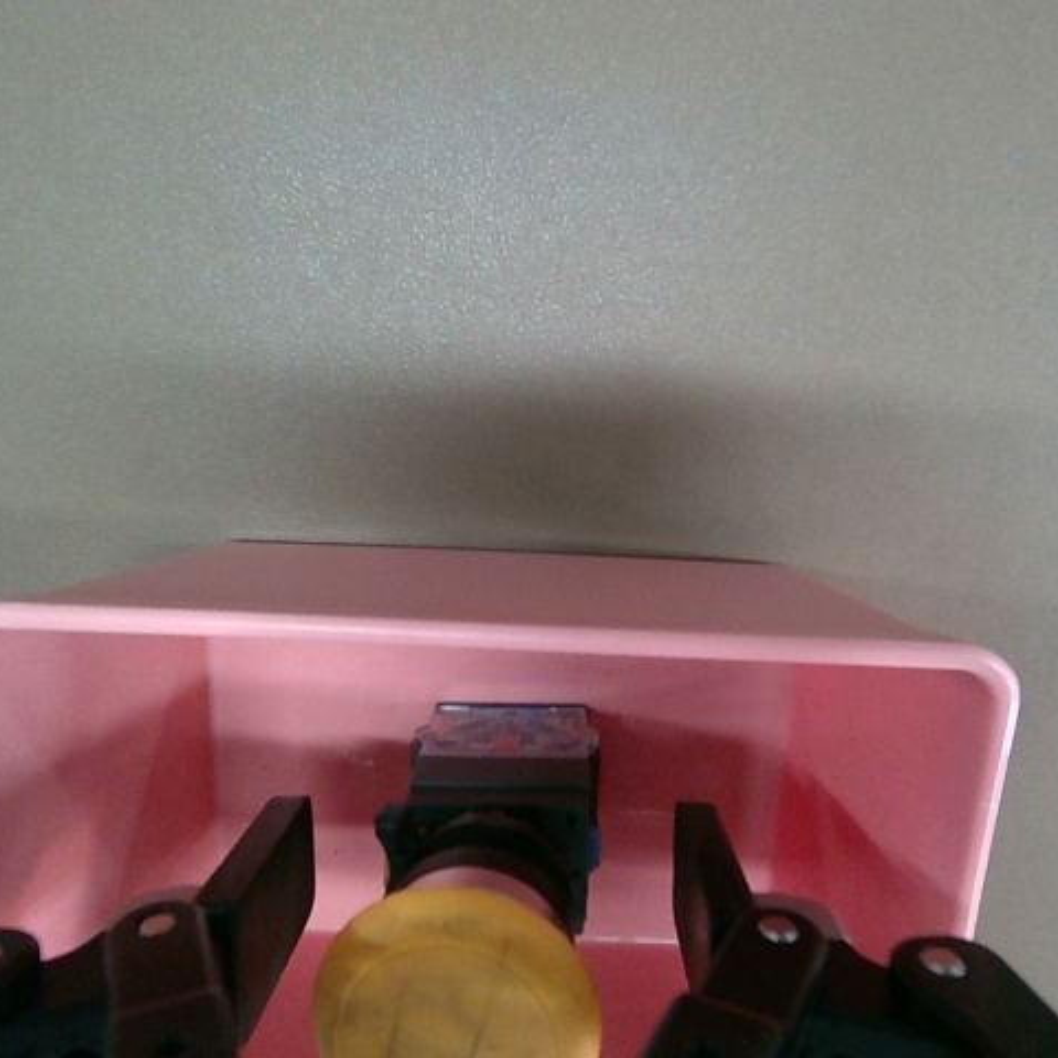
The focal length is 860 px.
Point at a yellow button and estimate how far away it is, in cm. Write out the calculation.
Position in the image: (457, 992)
Opposite edges: (318, 969), (589, 969)
Span in the image = 589 − 318 = 271 px
Actual span ≈ 3.6 cm
Distance = focal length × actual span / span in the image = 860 × 3.6 / 271 = 11.4 cm
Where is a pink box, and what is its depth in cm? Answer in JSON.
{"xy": [508, 627], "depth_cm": 11.5}
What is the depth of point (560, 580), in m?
0.15
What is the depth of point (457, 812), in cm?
14.4
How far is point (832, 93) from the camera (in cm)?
16.5
